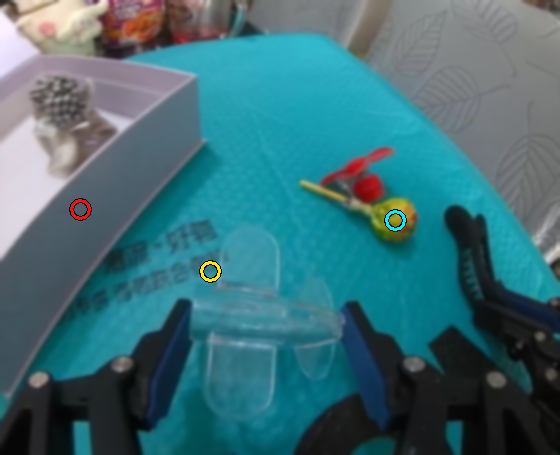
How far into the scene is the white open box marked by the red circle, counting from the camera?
12cm
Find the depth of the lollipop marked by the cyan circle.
16cm
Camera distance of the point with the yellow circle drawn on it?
15cm
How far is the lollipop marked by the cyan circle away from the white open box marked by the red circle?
17cm
